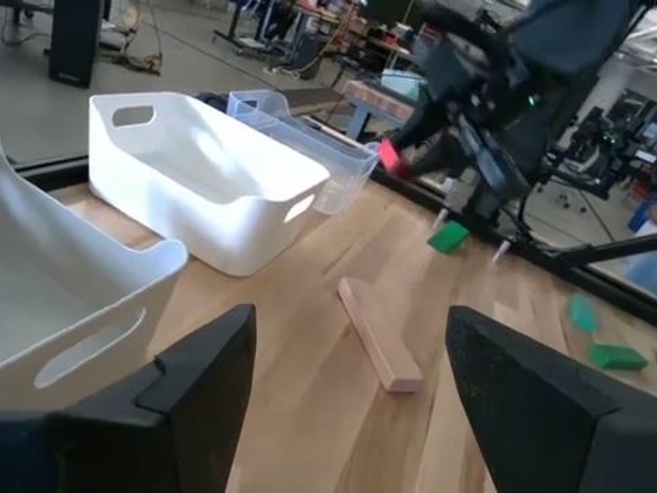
how far the surface at (36, 354) from the tan plank seen at (378, 336)
[centimeters] Reply in plain English.
=> Roughly 25.2 centimetres.
Is the surface at (36, 354) nearer the camera than the tan plank seen at (378, 336), or is it the reverse? Reply in plain English.
=> the surface at (36, 354)
Of the surface at (171, 325) and the surface at (520, 315), which one is farther from the camera? Reply in plain English.
=> The farther one is the surface at (520, 315).
Camera distance of the surface at (153, 125)? [centimeters] Reply in plain English.
=> Depth: 45.4 centimetres.
Which is the far one, the surface at (481, 415) or the surface at (167, 385)? Reply in plain English.
=> The surface at (481, 415).
